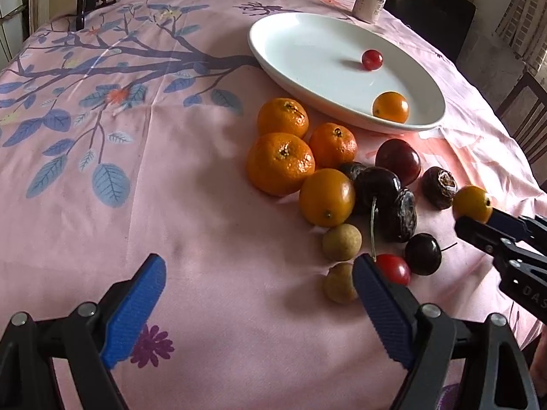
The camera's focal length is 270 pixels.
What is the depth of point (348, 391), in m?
0.109
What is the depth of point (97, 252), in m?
0.141
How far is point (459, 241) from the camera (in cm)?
18.4
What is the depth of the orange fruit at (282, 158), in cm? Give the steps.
Physical span ~ 4.3 cm
Edges: (257, 188), (300, 139)
Span in the image = sqrt((300 - 257)**2 + (188 - 139)**2) = 65 px
Depth = focal length * physical span / span in the image = 270 * 4.3 / 65 = 17.9 cm
